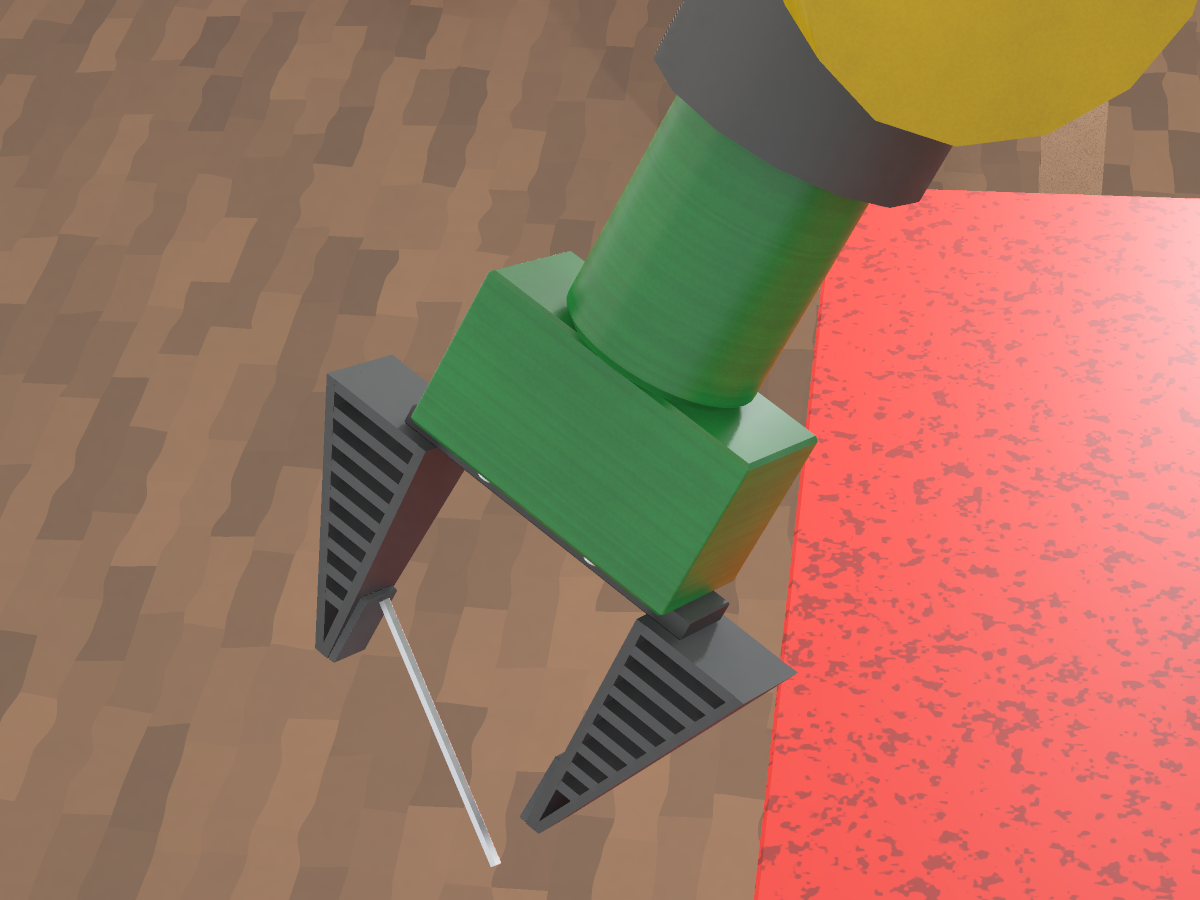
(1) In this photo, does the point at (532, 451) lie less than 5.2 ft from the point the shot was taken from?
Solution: yes
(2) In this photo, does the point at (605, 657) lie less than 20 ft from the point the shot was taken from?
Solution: yes
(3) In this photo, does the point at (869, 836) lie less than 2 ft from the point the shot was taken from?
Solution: no
